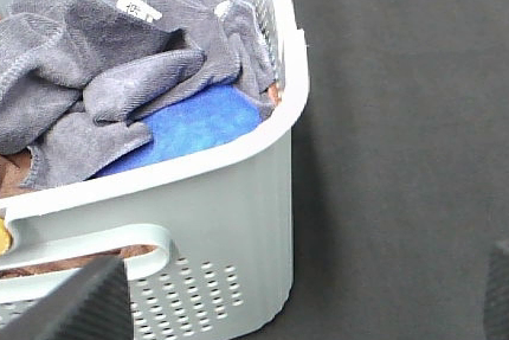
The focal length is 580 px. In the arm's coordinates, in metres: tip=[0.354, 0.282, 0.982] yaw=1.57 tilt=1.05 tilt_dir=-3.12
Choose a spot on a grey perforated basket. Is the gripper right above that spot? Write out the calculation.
Grey perforated basket: at (213, 207)
Spot straight below the gripper: below the picture
Gap right in the picture ≈ -0.038 m
Gap up in the picture ≈ 0.081 m
Picture right, in the arm's axes = (cos(yaw), sin(yaw)) = (cos(1.57), sin(1.57)) = (0.001, 1.000)
Picture up, in the arm's axes = (-sin(yaw), cos(yaw)) = (-1.000, 0.001)
Move = gap right × picture right + gap up × picture up = -0.038 × (0.001, 1.000) + 0.081 × (-1.000, 0.001) = (-0.081, -0.038) m
Target = tip + move = (0.354, 0.282) + (-0.081, -0.038) = (0.273, 0.244) m
Distance to move = √((-0.081)² + (-0.038)²) = 0.089 m
Lined up (within 0.02 m)? 0.089 ≥ 0.02, so no
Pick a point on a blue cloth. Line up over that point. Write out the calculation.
Blue cloth: at (218, 115)
Spot straight below the gripper: below the picture
Gap right in the picture ≈ -0.061 m
Gap up in the picture ≈ 0.220 m
Picture right, in the arm's axes = (cos(yaw), sin(yaw)) = (cos(1.57), sin(1.57)) = (0.001, 1.000)
Picture up, in the arm's axes = (-sin(yaw), cos(yaw)) = (-1.000, 0.001)
Move = gap right × picture right + gap up × picture up = -0.061 × (0.001, 1.000) + 0.220 × (-1.000, 0.001) = (-0.220, -0.061) m
Target = tip + move = (0.354, 0.282) + (-0.220, -0.061) = (0.134, 0.221) m
Distance to move = √((-0.220)² + (-0.061)²) = 0.228 m
Lined up to begin with (within 0.02 m)? 0.228 ≥ 0.02, so no
